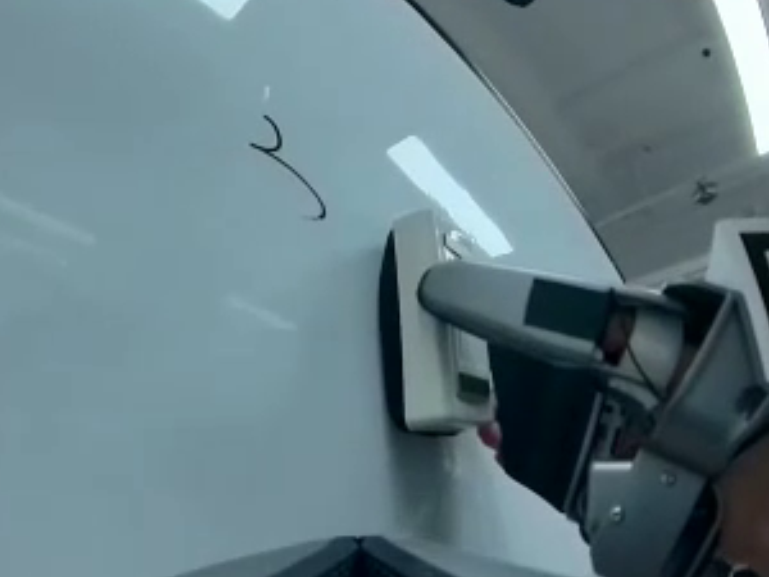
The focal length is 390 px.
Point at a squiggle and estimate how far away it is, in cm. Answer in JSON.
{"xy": [285, 170], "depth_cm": 18.1}
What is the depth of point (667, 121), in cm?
152.6
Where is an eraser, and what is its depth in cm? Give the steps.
Location: (429, 326)
Opposite edges: (419, 211), (442, 433)
Apparent size = √((442 - 419)² + (433 - 211)²) = 223 px
Actual size ≈ 10.9 cm
Distance from the camera = focal length · actual size / apparent size = 390 · 10.9 / 223 = 19.1 cm
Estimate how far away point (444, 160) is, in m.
0.296
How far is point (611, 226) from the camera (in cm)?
200.5
